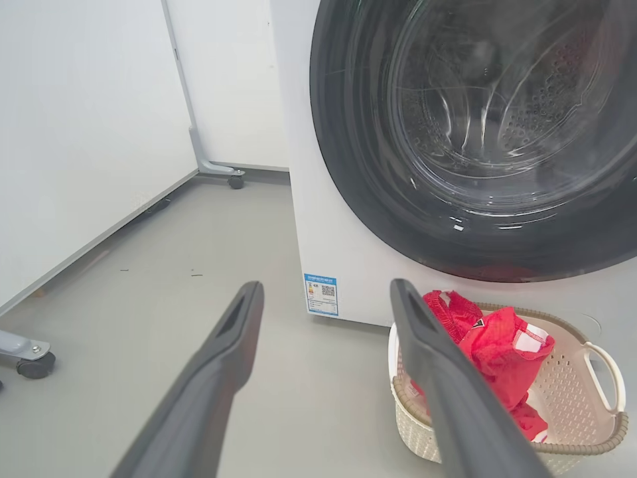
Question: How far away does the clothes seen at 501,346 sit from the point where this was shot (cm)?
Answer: 37.1 cm.

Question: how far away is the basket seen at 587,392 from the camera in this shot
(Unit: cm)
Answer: 37.3 cm.

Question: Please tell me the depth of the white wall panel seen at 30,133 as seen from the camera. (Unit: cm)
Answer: 68.4 cm.

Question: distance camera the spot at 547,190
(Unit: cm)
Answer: 41.0 cm.

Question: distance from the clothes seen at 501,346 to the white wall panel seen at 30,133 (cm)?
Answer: 95.7 cm.

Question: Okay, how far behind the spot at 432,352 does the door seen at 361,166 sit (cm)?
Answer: 38.5 cm.

